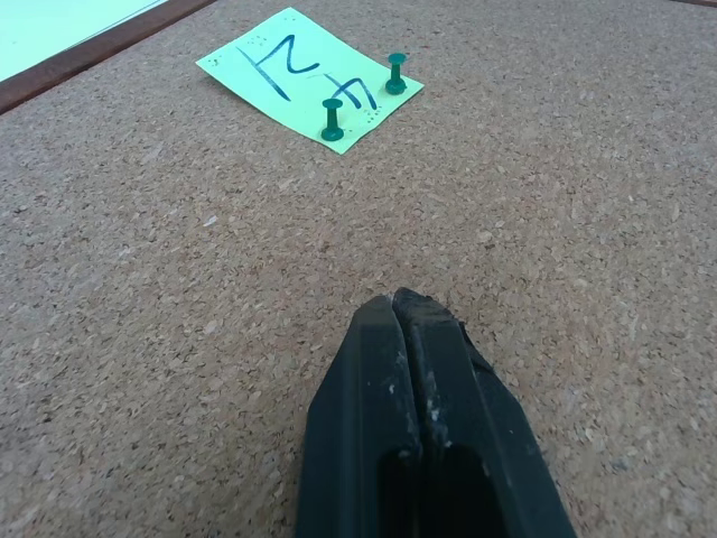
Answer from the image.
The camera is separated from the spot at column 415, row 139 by 147 mm.
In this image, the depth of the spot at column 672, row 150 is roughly 141 mm.
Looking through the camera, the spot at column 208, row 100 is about 165 mm away.
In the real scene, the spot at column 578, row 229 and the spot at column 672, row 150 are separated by 54 mm, point to point.
